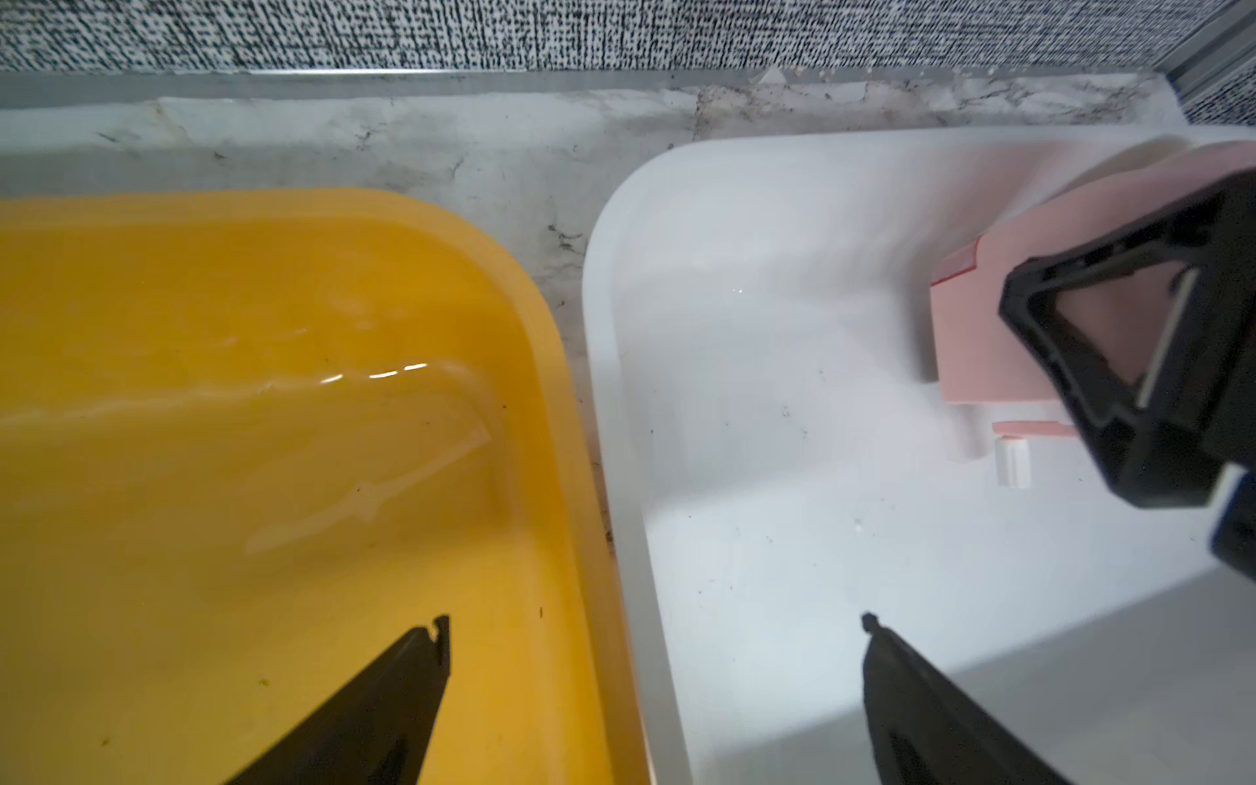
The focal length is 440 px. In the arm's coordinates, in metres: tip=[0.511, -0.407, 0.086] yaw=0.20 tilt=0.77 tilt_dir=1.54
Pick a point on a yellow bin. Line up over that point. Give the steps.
Yellow bin: pixel (294, 464)
Spot straight below the gripper: (643, 647)
Offset right in the picture ≈ -0.106 m
Offset up in the picture ≈ 0.044 m
Picture right, in the arm's axes = (cos(yaw), sin(yaw)) = (cos(0.20), sin(0.20)) = (0.980, 0.199)
Picture up, in the arm's axes = (-sin(yaw), cos(yaw)) = (-0.199, 0.980)
Move = offset right × picture right + offset up × picture up = -0.106 × (0.980, 0.199) + 0.044 × (-0.199, 0.980) = (-0.113, 0.022) m
New position = tip + move = (0.511, -0.407) + (-0.113, 0.022) = (0.398, -0.385) m
Length of the move = √((-0.113)² + 0.022²) = 0.115 m
Already lined up (within 0.02 m)? 0.115 ≥ 0.02, so no
